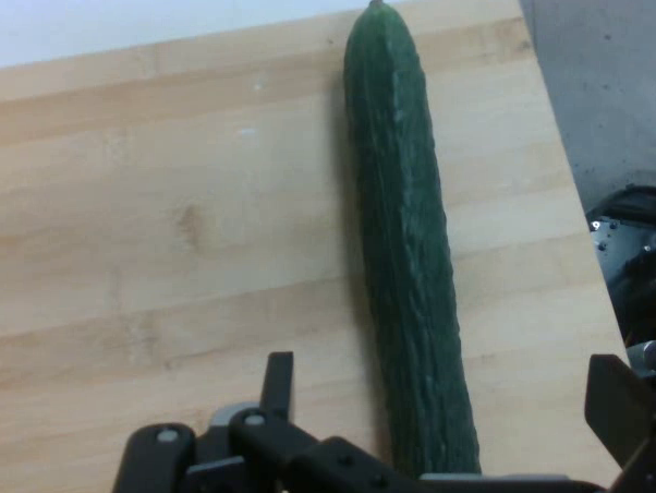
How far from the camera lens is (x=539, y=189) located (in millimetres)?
326

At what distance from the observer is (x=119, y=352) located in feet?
0.993

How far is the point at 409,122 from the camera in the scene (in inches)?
11.57

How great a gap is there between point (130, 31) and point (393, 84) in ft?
0.498

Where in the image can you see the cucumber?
[407, 243]

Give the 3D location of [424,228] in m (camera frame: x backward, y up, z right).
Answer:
(-0.283, 0.008, 0.042)

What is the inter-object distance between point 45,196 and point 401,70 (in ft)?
0.592

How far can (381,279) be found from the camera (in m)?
0.284

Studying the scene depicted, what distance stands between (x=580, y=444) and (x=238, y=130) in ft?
0.717

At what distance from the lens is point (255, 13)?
1.161ft

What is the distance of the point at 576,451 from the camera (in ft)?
0.965

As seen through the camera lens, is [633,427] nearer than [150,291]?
Yes

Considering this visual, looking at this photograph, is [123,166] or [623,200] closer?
[123,166]

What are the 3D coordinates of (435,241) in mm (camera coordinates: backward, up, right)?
(-284, 2, 46)

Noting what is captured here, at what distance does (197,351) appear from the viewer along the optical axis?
0.994ft

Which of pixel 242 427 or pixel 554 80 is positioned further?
pixel 554 80

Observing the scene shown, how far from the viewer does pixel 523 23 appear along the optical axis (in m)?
0.351

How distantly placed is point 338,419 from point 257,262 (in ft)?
0.269
